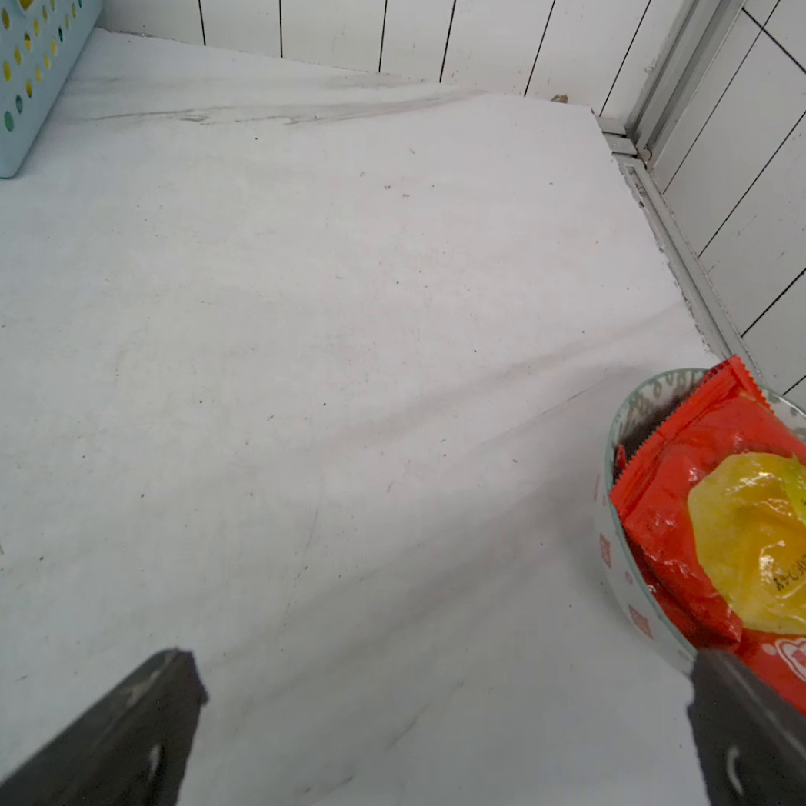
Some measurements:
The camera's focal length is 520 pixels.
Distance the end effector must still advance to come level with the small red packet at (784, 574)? Approximately 6.7 cm.
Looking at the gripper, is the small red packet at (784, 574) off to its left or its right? Right, as far as I can tell.
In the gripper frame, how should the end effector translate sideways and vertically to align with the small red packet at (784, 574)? Shift 11.3 cm right and 4.2 cm down.
